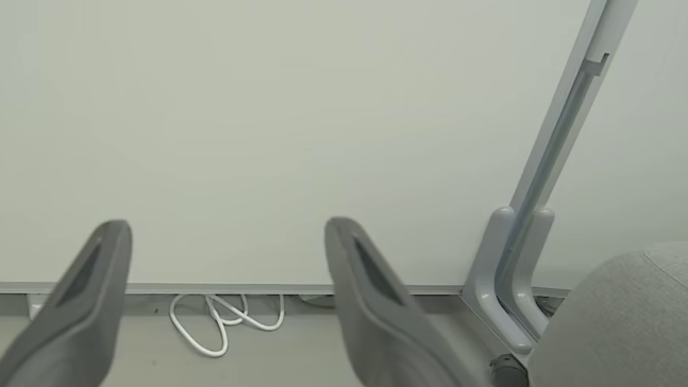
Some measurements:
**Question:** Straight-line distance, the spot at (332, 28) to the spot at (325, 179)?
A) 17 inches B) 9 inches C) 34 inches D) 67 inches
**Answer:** B

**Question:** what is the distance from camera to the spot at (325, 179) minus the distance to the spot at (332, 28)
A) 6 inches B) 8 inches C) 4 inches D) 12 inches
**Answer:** C

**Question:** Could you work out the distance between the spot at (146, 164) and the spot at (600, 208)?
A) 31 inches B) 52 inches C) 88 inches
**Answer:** A

